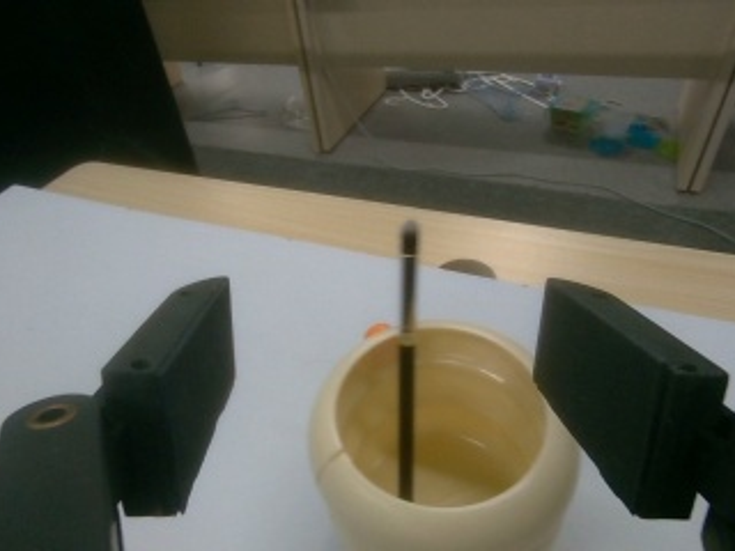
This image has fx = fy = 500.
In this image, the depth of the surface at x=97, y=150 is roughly 1.19 meters.
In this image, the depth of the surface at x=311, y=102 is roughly 1.78 meters.
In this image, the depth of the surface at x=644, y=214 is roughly 1.53 meters.
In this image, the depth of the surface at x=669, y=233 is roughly 1.47 meters.
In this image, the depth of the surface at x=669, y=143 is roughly 1.75 meters.
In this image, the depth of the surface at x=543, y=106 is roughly 2.07 meters.
